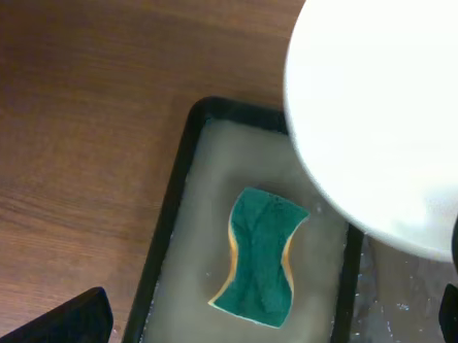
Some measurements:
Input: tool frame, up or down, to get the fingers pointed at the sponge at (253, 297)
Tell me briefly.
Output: The gripper should go down.
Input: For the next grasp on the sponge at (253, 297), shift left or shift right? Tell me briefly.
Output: left
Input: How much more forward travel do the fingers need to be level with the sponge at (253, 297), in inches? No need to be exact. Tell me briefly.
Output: The sponge at (253, 297) is 6 inches ahead.
